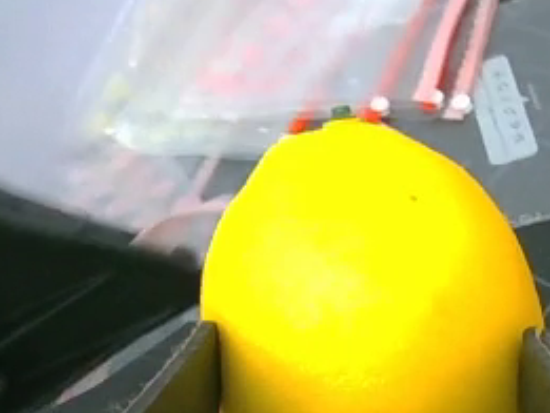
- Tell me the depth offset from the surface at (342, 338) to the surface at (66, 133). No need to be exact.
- From the viewpoint, the surface at (66, 133) is farther than the surface at (342, 338) by approximately 69 centimeters.
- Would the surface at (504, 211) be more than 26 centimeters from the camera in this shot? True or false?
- true
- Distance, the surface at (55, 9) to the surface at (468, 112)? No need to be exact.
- Straight-line distance, the surface at (55, 9) to the surface at (468, 112): 37 centimeters.
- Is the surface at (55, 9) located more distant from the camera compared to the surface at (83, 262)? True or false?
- true
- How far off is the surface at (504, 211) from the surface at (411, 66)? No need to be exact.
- The real-world distance between the surface at (411, 66) and the surface at (504, 211) is approximately 18 centimeters.
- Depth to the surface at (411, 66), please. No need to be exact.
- The depth at the surface at (411, 66) is 72 centimeters.
